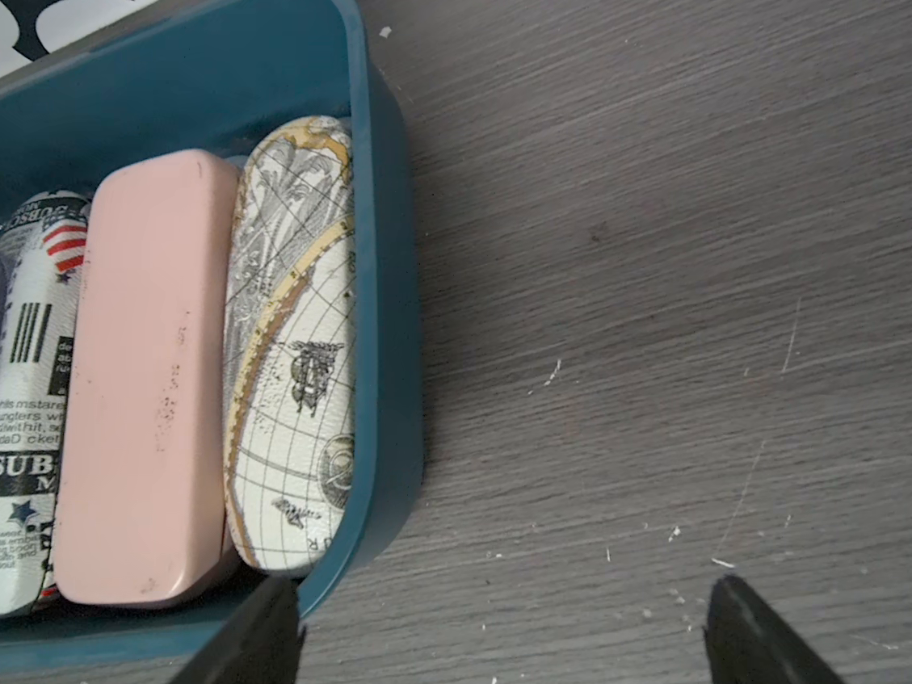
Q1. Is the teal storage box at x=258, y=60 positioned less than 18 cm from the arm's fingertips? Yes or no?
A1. no

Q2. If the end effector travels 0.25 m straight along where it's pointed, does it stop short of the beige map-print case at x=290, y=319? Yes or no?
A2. no

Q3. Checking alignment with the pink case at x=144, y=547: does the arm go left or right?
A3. left

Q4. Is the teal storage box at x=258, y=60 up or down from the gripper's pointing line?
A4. up

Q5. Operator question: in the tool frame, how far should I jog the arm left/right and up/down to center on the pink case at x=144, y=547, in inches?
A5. left: 5.1 in and down: 2.9 in

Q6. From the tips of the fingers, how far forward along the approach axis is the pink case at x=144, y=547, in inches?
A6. around 2.7 in

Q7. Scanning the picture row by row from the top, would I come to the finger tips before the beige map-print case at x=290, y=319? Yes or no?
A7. no

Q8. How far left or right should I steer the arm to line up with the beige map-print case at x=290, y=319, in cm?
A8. left: 7.9 cm

